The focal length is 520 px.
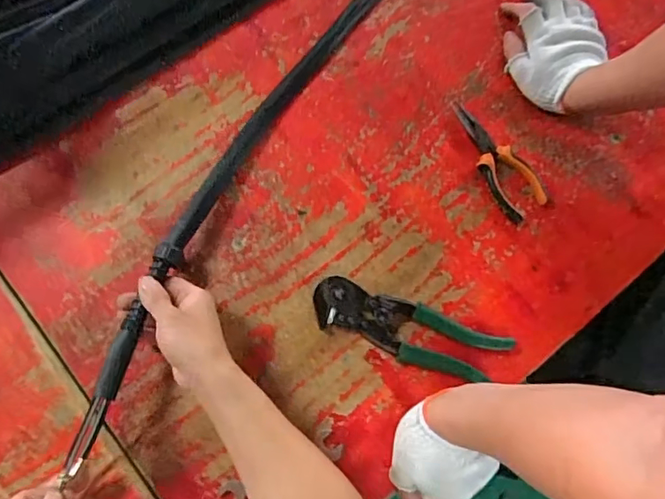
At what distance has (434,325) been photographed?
59.2 centimetres

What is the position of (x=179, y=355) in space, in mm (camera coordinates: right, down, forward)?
(-146, 101, 486)

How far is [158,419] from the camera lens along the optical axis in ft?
1.80

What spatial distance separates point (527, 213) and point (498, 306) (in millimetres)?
118

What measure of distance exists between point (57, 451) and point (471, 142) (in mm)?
579

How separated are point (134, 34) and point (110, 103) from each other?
3.34 inches

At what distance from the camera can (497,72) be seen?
0.65 metres

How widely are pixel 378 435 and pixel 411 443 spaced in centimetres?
4.1

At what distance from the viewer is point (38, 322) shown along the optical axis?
0.56 metres

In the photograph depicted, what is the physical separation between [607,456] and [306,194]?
0.39 metres

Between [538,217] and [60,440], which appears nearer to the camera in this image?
[60,440]

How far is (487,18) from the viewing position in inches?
26.37

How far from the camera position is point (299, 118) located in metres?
0.62

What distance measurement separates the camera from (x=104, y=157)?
591mm

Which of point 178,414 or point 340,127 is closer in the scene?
point 178,414

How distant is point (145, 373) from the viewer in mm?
552

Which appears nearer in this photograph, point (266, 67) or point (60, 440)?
point (60, 440)

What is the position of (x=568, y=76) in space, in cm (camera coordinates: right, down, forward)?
(27.0, -19.9, 60.5)

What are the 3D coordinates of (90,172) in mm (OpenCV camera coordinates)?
(-284, -90, 586)

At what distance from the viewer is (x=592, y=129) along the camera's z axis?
2.119 ft

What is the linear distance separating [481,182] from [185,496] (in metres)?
0.48
